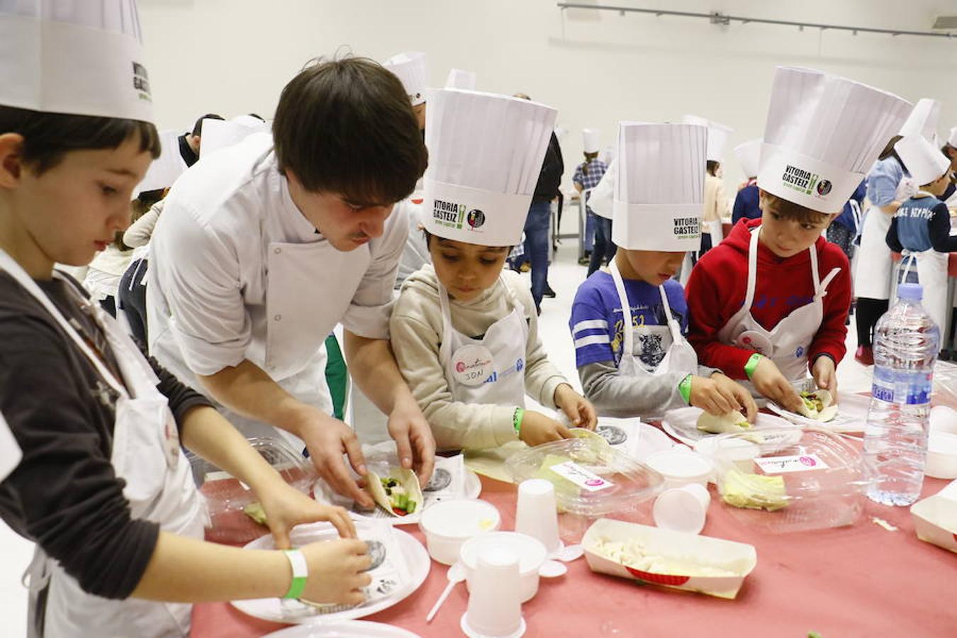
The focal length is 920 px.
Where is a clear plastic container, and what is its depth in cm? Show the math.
Pixel: (790, 479)
Edges: (716, 470), (865, 487)
Apparent span = √((865 − 716)² + (487 − 470)²) = 150 px
Physical span ≈ 21.0 cm
Distance from the camera = focal length × physical span ÷ apparent span = 920 × 21.0 ÷ 150 = 128.8 cm
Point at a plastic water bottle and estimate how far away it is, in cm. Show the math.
Pixel: (901, 400)
Edges: (891, 503), (910, 283)
Apparent span = √((910 − 891)² + (503 − 283)²) = 221 px
Physical span ≈ 32.3 cm
Distance from the camera = focal length × physical span ÷ apparent span = 920 × 32.3 ÷ 221 = 134.5 cm
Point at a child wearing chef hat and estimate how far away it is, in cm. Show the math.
Pixel: (473, 287)
Edges: (473, 92), (484, 448)
Apparent span = √((484 − 473)² + (448 − 92)²) = 356 px
Physical span ≈ 59.4 cm
Distance from the camera = focal length × physical span ÷ apparent span = 920 × 59.4 ÷ 356 = 153.5 cm
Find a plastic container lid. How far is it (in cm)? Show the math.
Pixel: (588, 476)
Edges: (509, 459), (661, 490)
Apparent span = √((661 − 509)² + (490 − 459)²) = 155 px
Physical span ≈ 21.5 cm
Distance from the camera = focal length × physical span ÷ apparent span = 920 × 21.5 ÷ 155 = 127.6 cm
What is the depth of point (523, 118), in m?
1.506
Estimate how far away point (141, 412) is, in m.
1.001
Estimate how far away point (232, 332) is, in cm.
139.6
